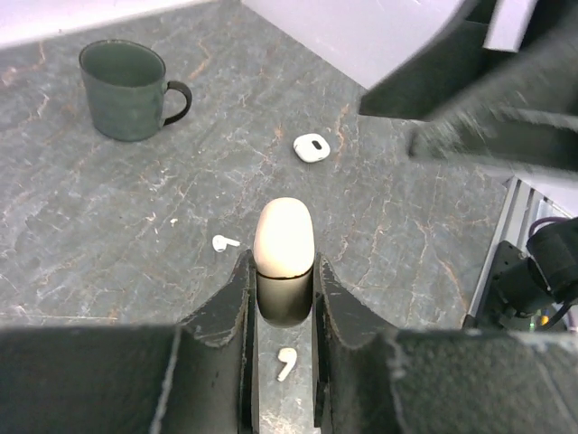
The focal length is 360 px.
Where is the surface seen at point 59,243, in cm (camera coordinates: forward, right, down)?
(35.0, -23.5, 2.5)

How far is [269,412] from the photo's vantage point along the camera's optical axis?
0.323 meters

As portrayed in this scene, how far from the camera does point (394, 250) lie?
1.597ft

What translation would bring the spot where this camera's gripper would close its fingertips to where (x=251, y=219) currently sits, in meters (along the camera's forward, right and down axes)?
(0.292, -0.052, -0.018)

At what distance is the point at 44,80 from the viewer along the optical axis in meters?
0.465

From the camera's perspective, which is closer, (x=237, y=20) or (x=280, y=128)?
(x=280, y=128)

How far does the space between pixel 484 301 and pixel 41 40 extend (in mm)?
724

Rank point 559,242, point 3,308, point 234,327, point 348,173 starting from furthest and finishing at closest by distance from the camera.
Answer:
1. point 348,173
2. point 559,242
3. point 3,308
4. point 234,327

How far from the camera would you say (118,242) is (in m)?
0.370

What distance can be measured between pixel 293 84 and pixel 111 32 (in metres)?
0.309

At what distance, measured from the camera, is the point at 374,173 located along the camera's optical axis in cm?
57.0

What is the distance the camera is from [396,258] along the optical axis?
0.480m

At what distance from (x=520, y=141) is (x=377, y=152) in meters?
0.464

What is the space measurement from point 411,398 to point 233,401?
0.046 m

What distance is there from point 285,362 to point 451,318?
0.232m

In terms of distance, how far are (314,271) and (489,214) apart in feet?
1.884

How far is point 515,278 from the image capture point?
18.24 inches

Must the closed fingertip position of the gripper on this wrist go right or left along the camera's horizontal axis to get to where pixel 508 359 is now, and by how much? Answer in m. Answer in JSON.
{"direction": "right", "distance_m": 0.021}

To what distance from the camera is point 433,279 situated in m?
0.478

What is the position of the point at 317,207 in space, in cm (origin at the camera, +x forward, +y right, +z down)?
(48.8, 3.2, -1.5)

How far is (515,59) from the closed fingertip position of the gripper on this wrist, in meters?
0.184

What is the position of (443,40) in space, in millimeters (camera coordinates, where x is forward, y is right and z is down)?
(221, 94, -112)

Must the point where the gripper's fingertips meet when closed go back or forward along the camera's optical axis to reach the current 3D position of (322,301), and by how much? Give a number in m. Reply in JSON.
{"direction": "back", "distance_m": 0.042}

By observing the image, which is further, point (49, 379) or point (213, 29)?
point (213, 29)

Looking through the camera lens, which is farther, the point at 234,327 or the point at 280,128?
the point at 280,128

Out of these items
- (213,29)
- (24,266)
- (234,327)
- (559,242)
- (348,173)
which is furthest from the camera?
(213,29)

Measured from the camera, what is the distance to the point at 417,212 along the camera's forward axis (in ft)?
1.803
